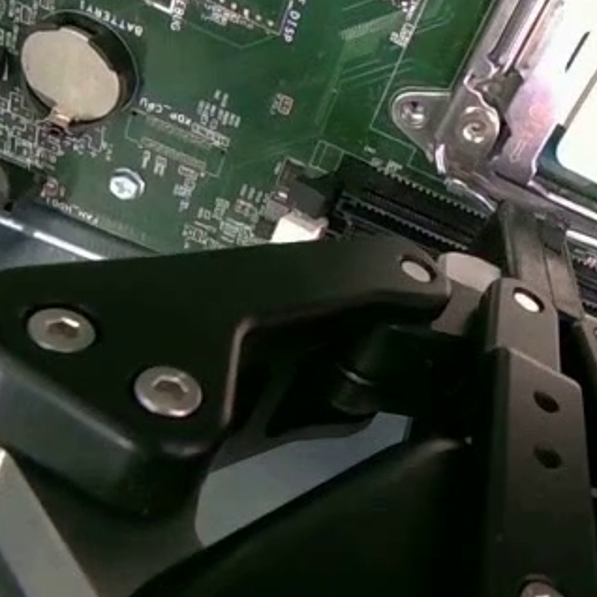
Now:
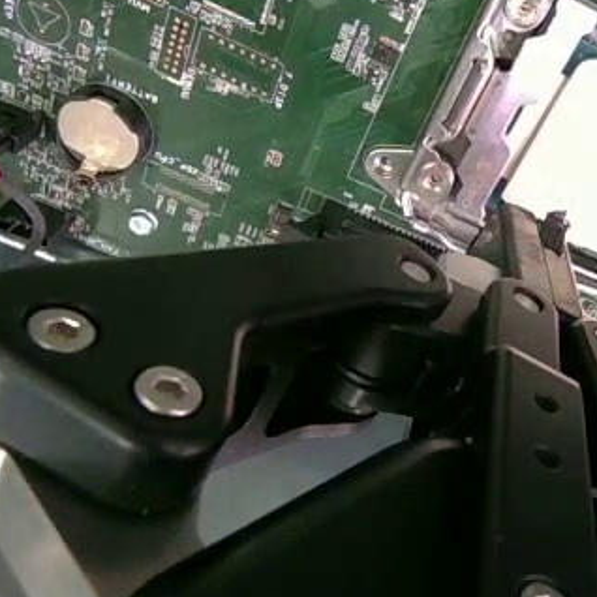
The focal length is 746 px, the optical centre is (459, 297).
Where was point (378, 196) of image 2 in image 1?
[406, 150]
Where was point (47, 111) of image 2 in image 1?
[10, 47]
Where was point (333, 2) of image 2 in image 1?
out of view
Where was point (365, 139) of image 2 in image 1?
[392, 80]
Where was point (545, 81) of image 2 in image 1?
out of view
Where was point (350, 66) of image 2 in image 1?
out of view
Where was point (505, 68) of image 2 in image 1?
out of view
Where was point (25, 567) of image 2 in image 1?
on the gripper
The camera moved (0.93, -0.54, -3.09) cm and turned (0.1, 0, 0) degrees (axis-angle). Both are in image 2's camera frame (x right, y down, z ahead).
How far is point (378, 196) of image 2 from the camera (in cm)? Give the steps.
Same point in image 1: (406, 150)
Lens distortion: small
Corrected for the turn = (406, 150) rotated by (-0.1, 0, 0) degrees = (406, 151)
Disparity in y = 151 − 196 = -45 px
Pixels from centre = 151 − 297 = -146 px
Depth = (focal length × move down − pixels from centre × move ahead) / disparity = (746 × (-0.54) − (-146) × (-3.09)) / (-45) = (-402.84 − 451.14) / (-45) = -853.98 / (-45) = 19.0 cm
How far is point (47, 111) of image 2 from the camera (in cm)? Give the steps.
Same point in image 1: (10, 47)
Lens distortion: small
Corrected for the turn = (10, 47) rotated by (-0.1, 0, 0) degrees = (10, 48)
Disparity in y = 48 − 111 = -63 px
Pixels from centre = 48 − 297 = -249 px
Depth = (focal length × move down − pixels from centre × move ahead) / disparity = (746 × (-0.54) − (-249) × (-3.09)) / (-63) = (-402.84 − 769.41) / (-63) = -1172.25 / (-63) = 18.6 cm
